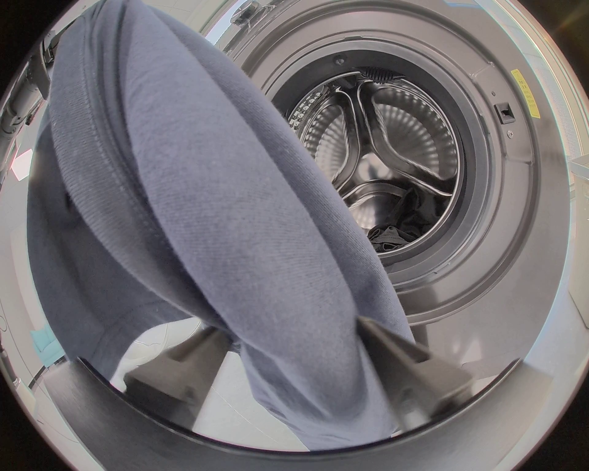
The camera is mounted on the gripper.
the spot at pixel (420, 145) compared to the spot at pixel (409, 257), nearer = The spot at pixel (409, 257)
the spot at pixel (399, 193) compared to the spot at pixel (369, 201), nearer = The spot at pixel (399, 193)
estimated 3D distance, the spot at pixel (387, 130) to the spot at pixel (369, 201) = 20 centimetres
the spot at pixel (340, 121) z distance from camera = 39 centimetres
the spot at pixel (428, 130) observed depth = 29 centimetres
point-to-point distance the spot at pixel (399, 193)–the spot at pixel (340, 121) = 26 centimetres
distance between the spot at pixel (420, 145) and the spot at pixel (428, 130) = 5 centimetres
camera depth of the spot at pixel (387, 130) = 34 centimetres
